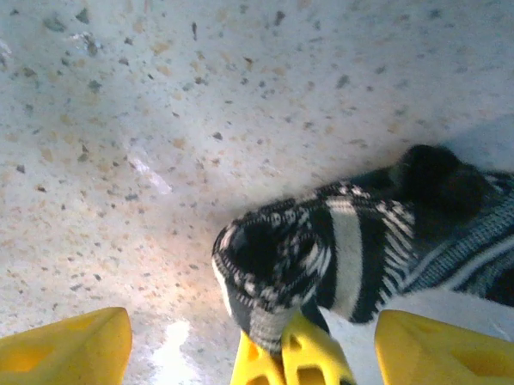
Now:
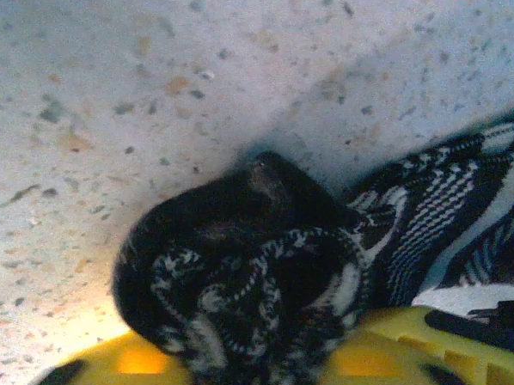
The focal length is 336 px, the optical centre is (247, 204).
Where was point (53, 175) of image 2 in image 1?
[373, 138]
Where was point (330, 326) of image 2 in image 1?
on the gripper
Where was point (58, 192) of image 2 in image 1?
[367, 147]
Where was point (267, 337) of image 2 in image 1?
on the gripper
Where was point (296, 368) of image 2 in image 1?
on the gripper
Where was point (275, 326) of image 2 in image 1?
on the gripper
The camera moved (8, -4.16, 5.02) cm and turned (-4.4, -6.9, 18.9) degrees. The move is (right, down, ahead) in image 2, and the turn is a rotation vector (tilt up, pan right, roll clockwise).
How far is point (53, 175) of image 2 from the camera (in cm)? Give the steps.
Same point in image 1: (373, 138)
Lens distortion: small
Corrected for the turn = (373, 138) rotated by (4.4, 6.9, -18.9) degrees = (389, 60)
Shift in x = 389 - 53 = 336 px
Pixels from centre = 389 - 247 = 142 px
Depth = (focal length · move right - pixels from centre · move ahead) / shift = (336 · 8 - 142 · 5.02) / 336 = (2688 - 712.84) / 336 = 1975.16 / 336 = 5.9 cm
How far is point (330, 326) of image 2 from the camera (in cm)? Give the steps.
Same point in image 1: it moves with the camera, so can't triangulate
Depth by eye ≈ 6.4 cm
